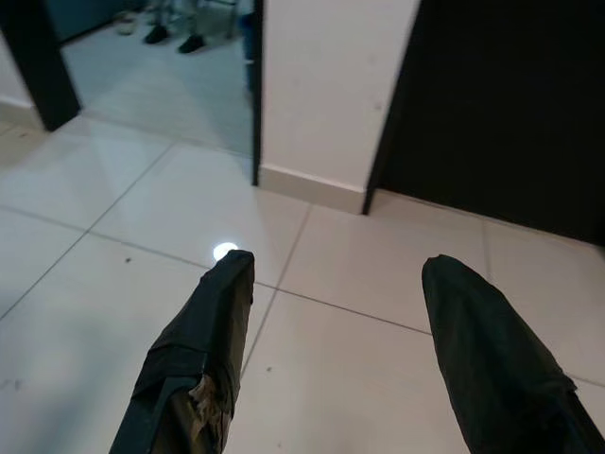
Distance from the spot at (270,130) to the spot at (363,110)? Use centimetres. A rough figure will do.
It's about 27 cm.
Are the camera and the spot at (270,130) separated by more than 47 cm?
Yes.
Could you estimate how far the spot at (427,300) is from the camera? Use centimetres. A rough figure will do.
Maybe 11 cm.
